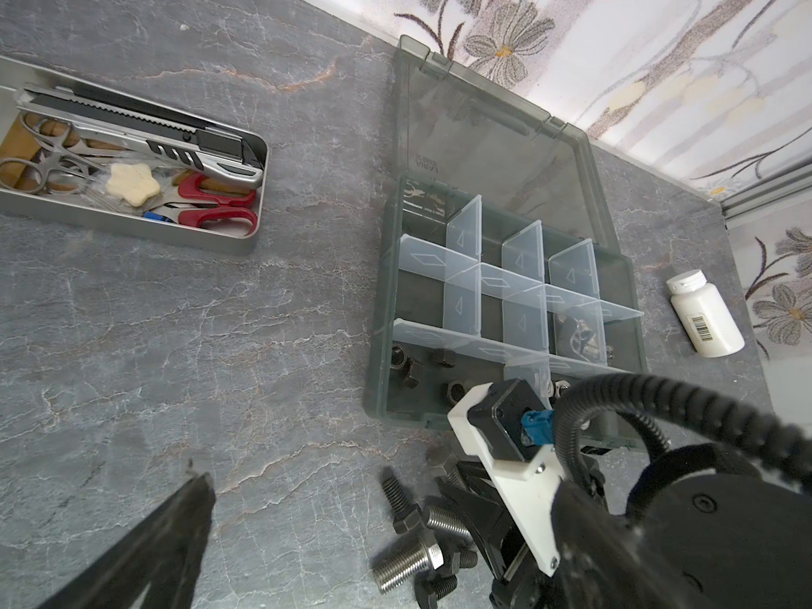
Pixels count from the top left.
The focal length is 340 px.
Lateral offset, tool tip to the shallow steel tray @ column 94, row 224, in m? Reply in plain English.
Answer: Around 0.188m to the left.
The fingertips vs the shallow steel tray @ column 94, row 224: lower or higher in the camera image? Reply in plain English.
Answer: The fingertips are lower in the camera image.
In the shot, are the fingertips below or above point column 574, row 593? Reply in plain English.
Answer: In the shot, the fingertips are above point column 574, row 593.
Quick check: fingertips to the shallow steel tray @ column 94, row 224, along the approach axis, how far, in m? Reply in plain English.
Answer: About 0.160m, forward only.
